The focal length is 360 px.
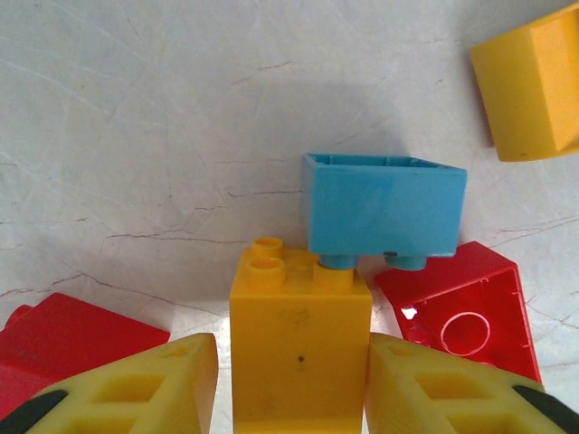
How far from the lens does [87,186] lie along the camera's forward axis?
0.335ft

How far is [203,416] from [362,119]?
84mm

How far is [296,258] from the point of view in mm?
94

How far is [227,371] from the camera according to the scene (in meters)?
0.118

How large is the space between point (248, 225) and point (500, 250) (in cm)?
7.8

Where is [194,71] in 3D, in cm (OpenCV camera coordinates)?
(-2.4, -3.9, 9.5)

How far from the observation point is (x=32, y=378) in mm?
81

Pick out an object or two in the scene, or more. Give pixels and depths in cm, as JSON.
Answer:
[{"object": "light blue plastic brick", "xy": [385, 208], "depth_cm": 7.3}, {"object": "upright yellow-orange plastic brick", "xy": [298, 339], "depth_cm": 7.9}]

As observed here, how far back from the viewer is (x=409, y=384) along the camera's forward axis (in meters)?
0.064

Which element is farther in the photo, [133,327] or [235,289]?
[133,327]

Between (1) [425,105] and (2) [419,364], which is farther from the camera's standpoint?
(1) [425,105]

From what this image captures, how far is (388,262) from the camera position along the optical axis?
8.3 cm

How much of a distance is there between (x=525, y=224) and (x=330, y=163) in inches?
2.55

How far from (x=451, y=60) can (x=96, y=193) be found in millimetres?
107

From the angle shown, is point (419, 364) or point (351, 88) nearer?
point (419, 364)

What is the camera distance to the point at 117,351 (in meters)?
0.097

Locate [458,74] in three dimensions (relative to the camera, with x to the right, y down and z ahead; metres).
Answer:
(0.048, -0.039, 0.096)

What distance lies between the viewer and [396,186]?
0.072 meters
